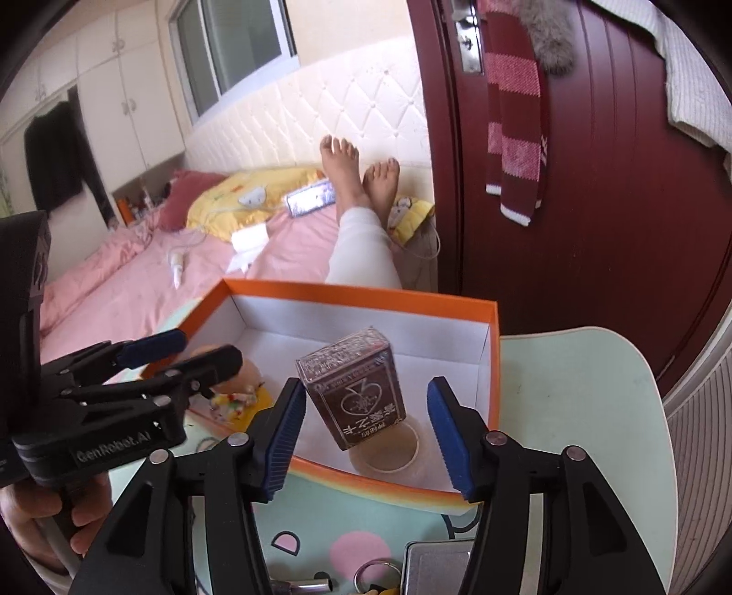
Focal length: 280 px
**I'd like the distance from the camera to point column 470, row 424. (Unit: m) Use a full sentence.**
Along the camera's viewing axis, point column 470, row 424 is 0.084 m out.

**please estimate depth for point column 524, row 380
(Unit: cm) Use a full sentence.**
Point column 524, row 380 appears at a camera distance of 19.6 cm.

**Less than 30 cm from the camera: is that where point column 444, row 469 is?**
Yes.

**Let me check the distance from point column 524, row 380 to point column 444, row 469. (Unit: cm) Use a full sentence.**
The 3D distance between point column 524, row 380 and point column 444, row 469 comes to 9.8 cm.

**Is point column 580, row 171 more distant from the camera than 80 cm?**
No.

